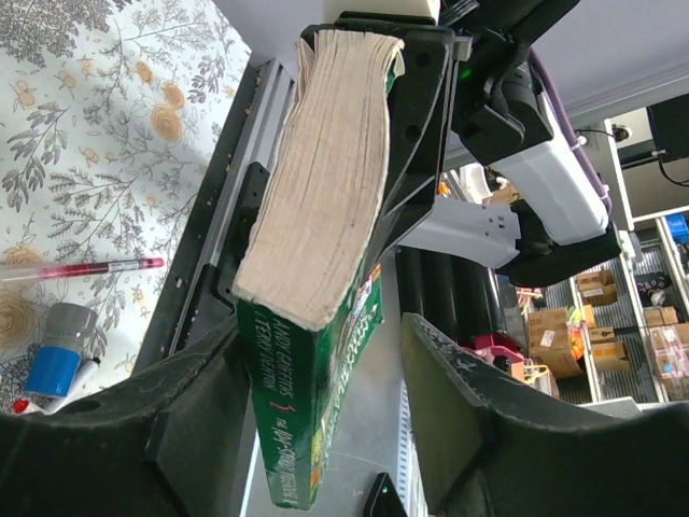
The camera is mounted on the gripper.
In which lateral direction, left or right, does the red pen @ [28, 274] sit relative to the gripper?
left
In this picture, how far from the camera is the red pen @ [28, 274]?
about 33.4 cm
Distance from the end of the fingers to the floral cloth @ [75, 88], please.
about 38.9 cm
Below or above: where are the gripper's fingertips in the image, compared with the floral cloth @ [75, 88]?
below
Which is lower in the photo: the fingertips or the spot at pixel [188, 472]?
the spot at pixel [188, 472]
